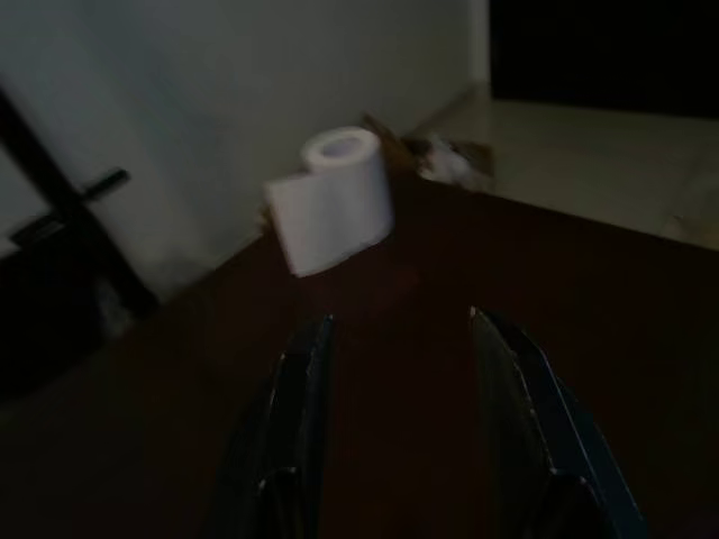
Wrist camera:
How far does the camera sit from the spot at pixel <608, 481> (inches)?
Around 2.5 in.
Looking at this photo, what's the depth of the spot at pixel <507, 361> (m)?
0.087 m, roughly.
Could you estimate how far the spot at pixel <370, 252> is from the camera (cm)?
It's roughly 45.4 cm from the lens.
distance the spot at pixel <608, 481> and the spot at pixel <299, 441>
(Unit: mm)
45 mm or so.
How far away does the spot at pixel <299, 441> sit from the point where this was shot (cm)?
That's 7.0 cm.
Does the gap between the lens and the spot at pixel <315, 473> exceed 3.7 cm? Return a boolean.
True
